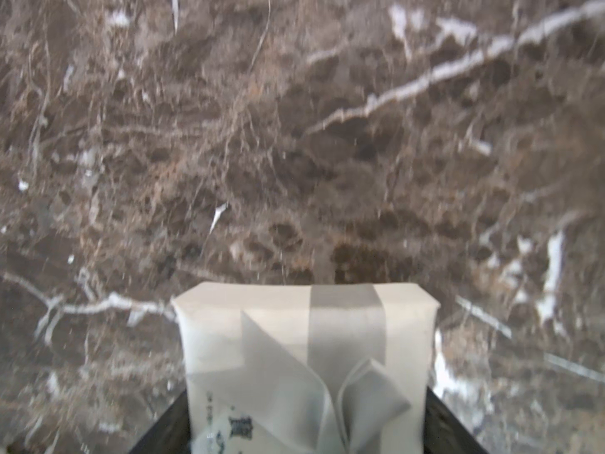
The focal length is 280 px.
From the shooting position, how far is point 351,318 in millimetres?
72

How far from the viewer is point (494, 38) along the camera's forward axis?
0.14m

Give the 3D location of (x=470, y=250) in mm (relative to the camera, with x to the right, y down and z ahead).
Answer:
(84, 11, 138)

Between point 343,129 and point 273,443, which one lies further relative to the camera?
point 343,129

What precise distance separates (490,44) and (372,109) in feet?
0.20

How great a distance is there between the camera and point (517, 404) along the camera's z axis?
0.442 feet

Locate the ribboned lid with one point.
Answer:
(304, 357)

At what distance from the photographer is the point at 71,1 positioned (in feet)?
0.58

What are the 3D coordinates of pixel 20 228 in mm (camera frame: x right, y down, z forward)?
(-184, 1, 185)

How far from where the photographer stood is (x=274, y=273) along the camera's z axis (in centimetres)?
15.6

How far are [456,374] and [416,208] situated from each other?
0.266ft

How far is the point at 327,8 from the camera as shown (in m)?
0.15

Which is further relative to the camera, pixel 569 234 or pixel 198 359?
pixel 569 234

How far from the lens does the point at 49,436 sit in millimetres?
181

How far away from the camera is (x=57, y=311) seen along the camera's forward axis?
0.591ft

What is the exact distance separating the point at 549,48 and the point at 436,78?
0.05 metres

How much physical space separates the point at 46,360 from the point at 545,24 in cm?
33.4

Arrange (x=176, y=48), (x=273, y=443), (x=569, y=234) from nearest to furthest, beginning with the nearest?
(x=273, y=443), (x=569, y=234), (x=176, y=48)
